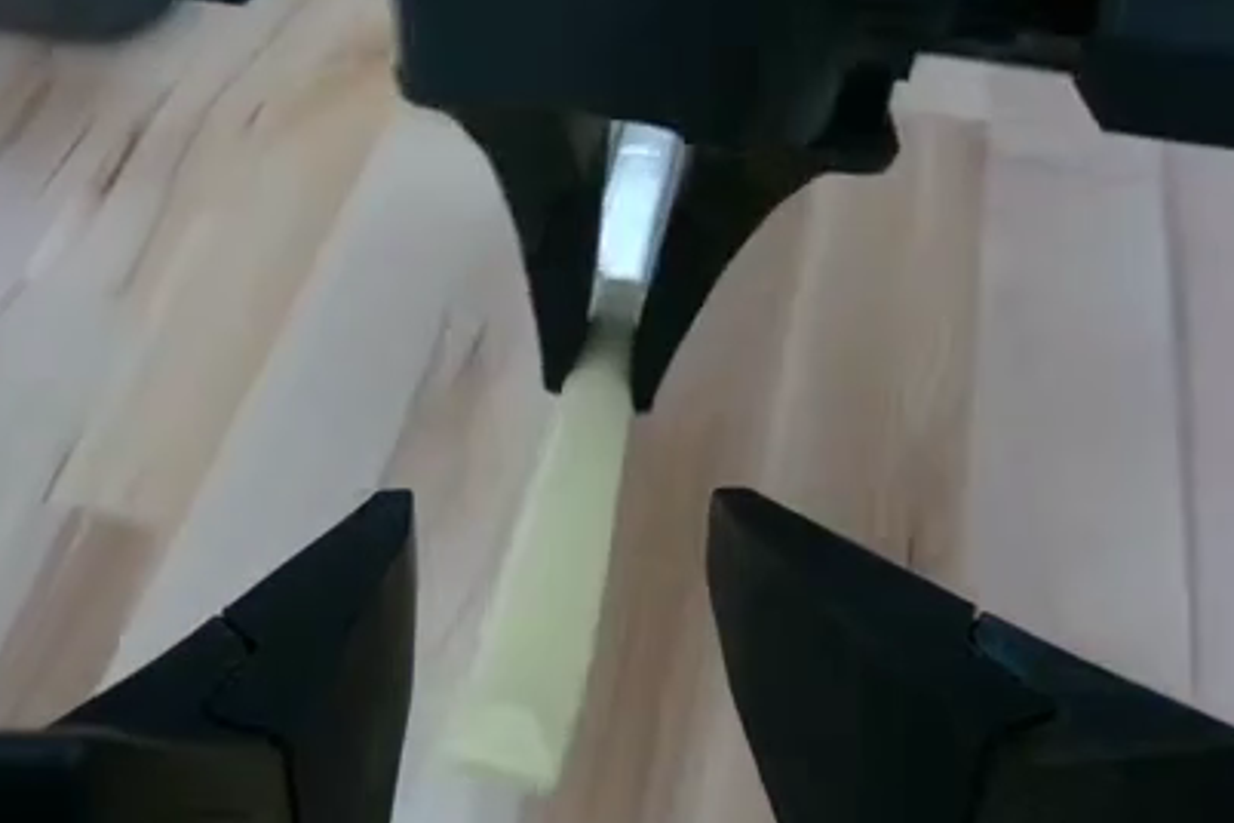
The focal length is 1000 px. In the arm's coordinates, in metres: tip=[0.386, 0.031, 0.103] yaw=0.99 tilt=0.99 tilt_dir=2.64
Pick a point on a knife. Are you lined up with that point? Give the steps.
Knife: pixel (557, 554)
Going straight down, the gripper lands at: (588, 782)
Error right in the picture ≈ -0.003 m
Error up in the picture ≈ 0.022 m
Picture right, in the arm's axes = (cos(yaw), sin(yaw)) = (cos(0.99), sin(0.99)) = (0.549, 0.836)
Picture up, in the arm's axes = (-sin(yaw), cos(yaw)) = (-0.836, 0.549)
Move = error right × picture right + error up × picture up = -0.003 × (0.549, 0.836) + 0.022 × (-0.836, 0.549) = (-0.020, 0.010) m
Goal = tip + move = (0.386, 0.031) + (-0.020, 0.010) = (0.366, 0.041) m
Distance to move = √((-0.020)² + 0.010²) = 0.022 m
Lined up (within 0.02 m)? 0.022 ≥ 0.02, so no
